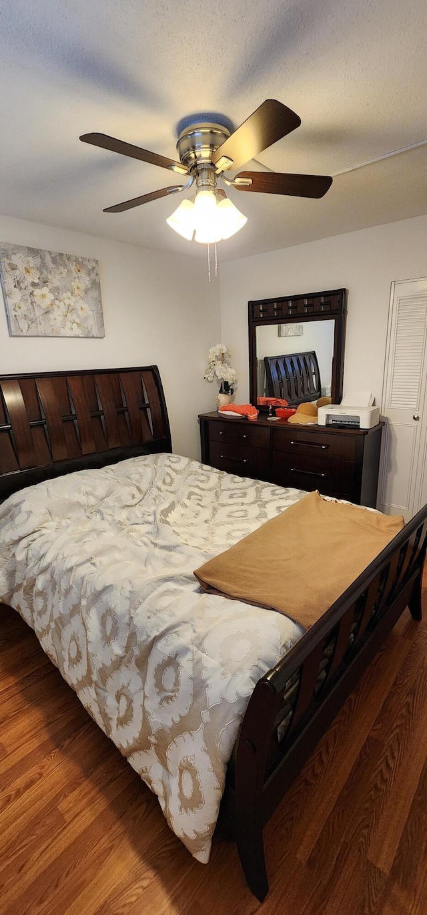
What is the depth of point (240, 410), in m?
3.477
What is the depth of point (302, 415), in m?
3.211
